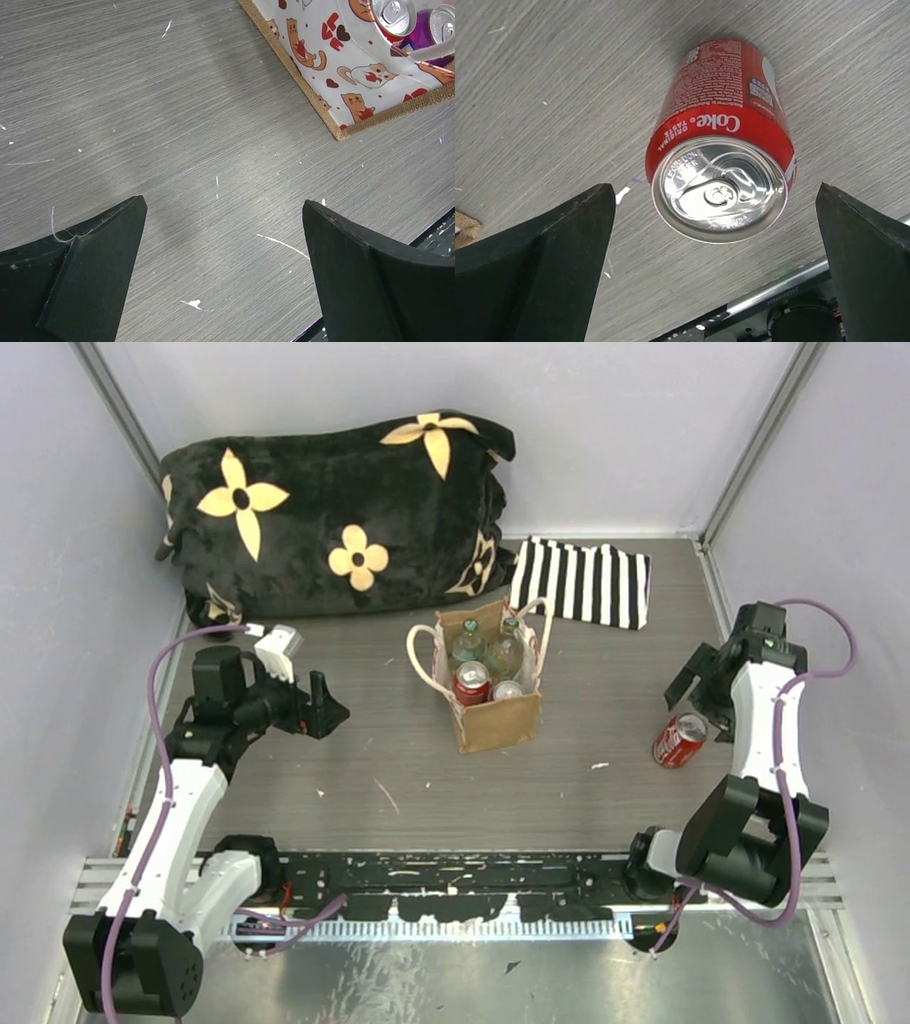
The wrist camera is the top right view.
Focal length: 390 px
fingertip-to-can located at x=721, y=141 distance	0.8 inches.
